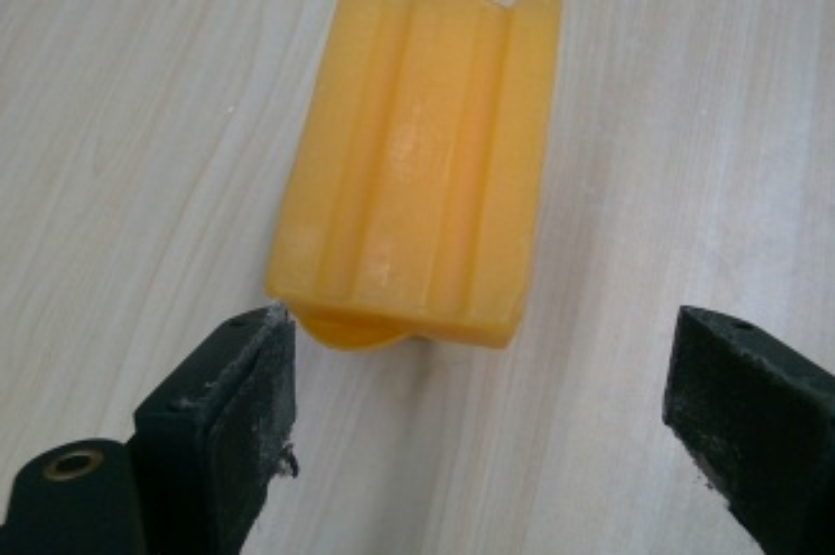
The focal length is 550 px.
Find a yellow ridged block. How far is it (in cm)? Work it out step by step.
Position in the image: (403, 245)
Edges: (297, 155), (537, 185)
Size in pixels = sqrt((537 - 297)**2 + (185 - 155)**2) = 242 px
Physical size ~ 6.9 cm
Depth = focal length * physical size / size in pixels = 550 * 6.9 / 242 = 15.7 cm
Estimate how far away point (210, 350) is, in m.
0.08
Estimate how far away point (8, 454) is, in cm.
23.1
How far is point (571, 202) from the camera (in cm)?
24.3
